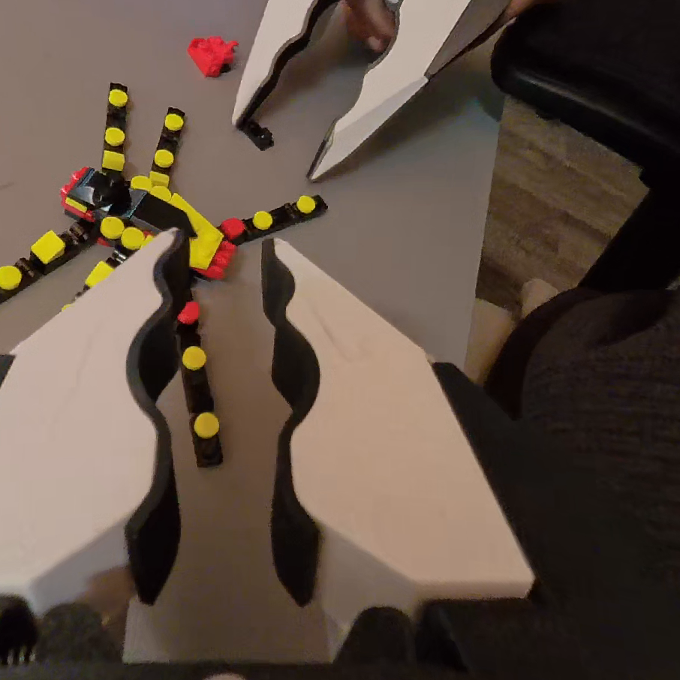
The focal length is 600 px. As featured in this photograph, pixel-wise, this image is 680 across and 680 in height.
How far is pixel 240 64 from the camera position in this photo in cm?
30.6

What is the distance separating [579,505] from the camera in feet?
0.26

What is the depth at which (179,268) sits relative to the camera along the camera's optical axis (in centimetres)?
11.3

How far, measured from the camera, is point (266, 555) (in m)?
0.19

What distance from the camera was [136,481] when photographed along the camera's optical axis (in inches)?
2.85

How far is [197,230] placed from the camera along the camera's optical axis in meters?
0.21

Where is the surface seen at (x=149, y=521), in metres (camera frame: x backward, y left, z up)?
(-0.069, 0.023, -0.021)

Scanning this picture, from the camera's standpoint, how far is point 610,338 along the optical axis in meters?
0.28

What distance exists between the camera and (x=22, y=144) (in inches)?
8.58

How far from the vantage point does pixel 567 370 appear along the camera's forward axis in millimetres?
273
